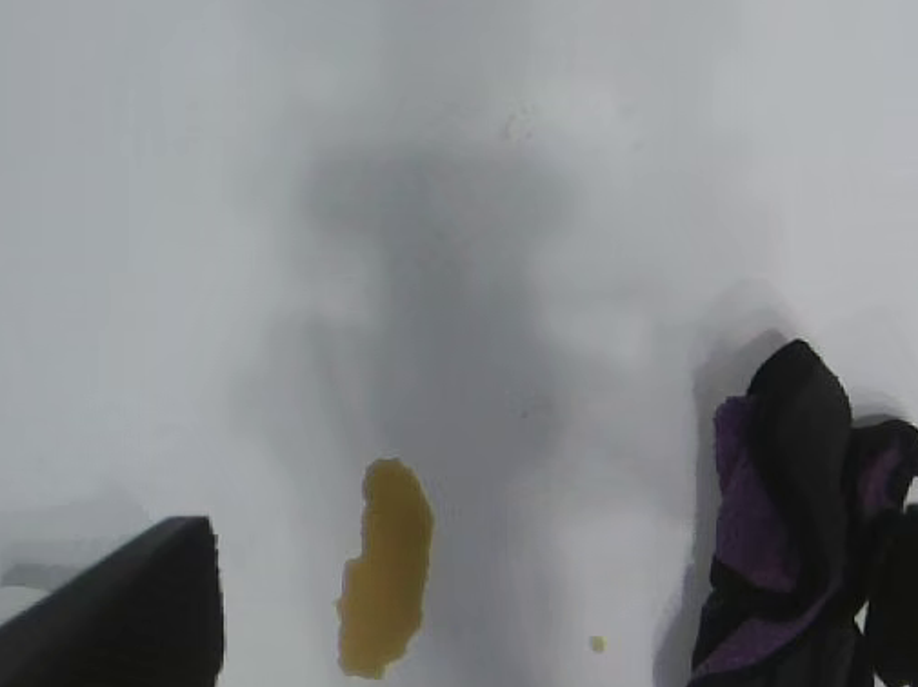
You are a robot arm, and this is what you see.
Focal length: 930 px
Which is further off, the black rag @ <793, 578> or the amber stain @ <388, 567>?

My answer is the amber stain.

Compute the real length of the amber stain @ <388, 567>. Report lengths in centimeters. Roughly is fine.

That's around 8 centimeters.

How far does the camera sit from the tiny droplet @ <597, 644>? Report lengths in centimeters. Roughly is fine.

Depth: 30 centimeters.

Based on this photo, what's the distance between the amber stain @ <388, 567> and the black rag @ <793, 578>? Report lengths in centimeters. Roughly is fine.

Just about 15 centimeters.

